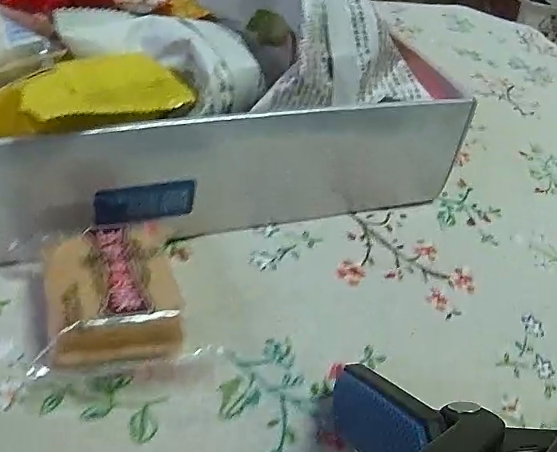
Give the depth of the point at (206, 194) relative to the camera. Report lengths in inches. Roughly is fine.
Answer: 7
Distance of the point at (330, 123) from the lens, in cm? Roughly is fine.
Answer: 19
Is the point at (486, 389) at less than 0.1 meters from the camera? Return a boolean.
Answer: false
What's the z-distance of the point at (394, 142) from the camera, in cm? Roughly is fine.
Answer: 21
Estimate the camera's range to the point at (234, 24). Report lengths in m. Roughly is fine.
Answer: 0.21
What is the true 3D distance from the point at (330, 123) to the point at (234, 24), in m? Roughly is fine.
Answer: 0.06
